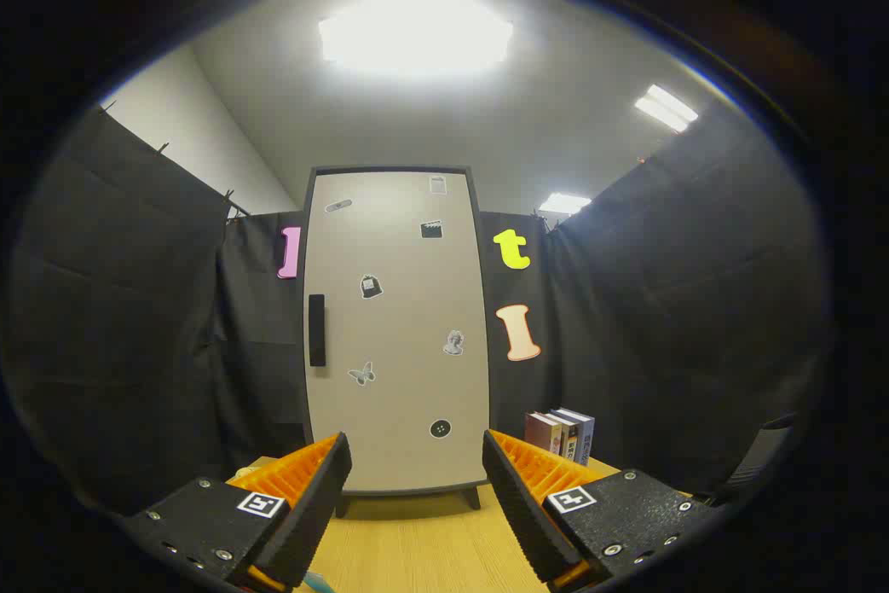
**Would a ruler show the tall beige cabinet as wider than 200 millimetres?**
Yes

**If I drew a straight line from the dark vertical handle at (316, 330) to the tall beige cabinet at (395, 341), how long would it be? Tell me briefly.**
Just about 141 millimetres.

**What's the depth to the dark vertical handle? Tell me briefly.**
Depth: 468 millimetres.

